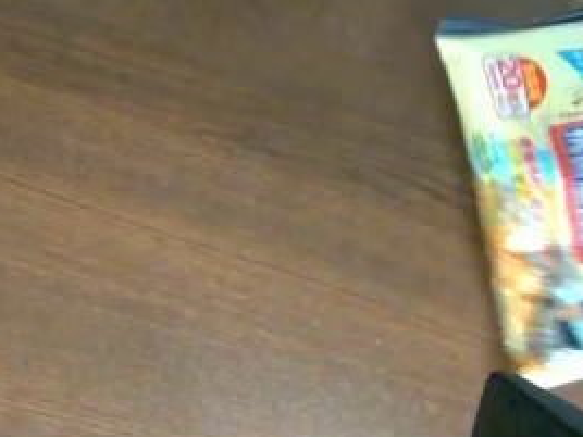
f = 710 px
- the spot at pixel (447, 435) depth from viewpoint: 43 centimeters
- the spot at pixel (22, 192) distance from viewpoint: 35 centimeters
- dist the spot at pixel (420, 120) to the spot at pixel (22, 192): 24 centimeters
